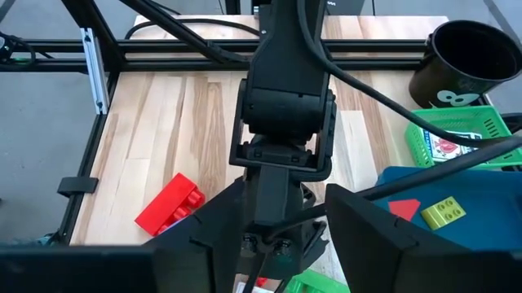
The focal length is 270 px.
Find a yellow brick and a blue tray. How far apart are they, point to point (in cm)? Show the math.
Yellow brick: at (442, 212), depth ≈ 40.6 cm
Blue tray: at (489, 174), depth ≈ 40.6 cm
Difference across the image ≈ 9.4 cm
Depth difference = 40.6 - 40.6 = 0.0 cm
Straight-line distance = √(difference across the image² + depth difference²) = √(9.4² + 0.0²) = 9.4 cm
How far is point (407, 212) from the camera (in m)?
0.394
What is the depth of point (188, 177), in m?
0.449
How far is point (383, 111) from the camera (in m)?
0.520
